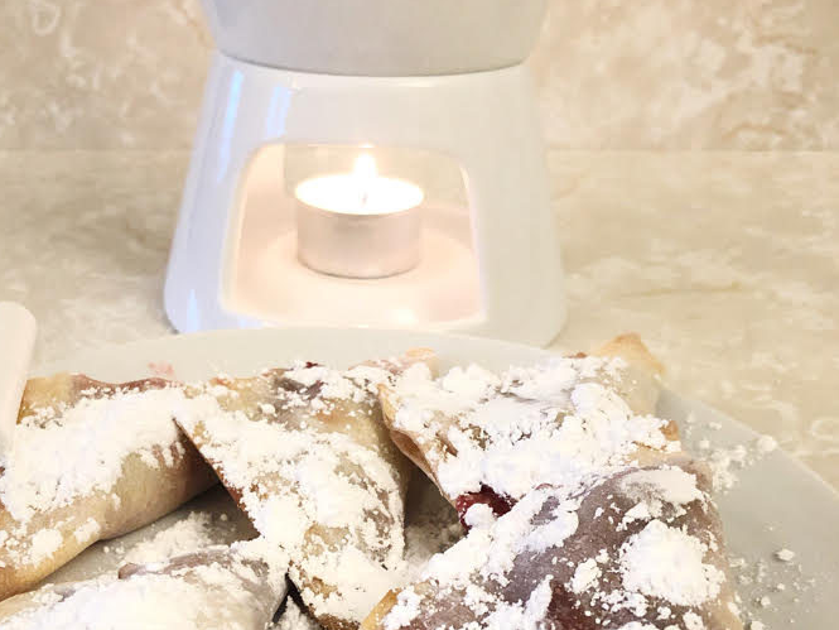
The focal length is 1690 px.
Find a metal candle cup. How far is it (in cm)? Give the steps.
Position in the image: (358, 224)
Endpoints: (295, 219), (419, 227)
Span in the image = sqrt((419 - 295)^2 + (227 - 219)^2) = 124 px
True span ≈ 3.9 cm
Depth = focal length * true span / span in the image = 1690 * 3.9 / 124 = 53.2 cm
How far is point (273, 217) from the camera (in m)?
0.571
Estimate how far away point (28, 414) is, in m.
0.441
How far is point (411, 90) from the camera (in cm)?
46.6
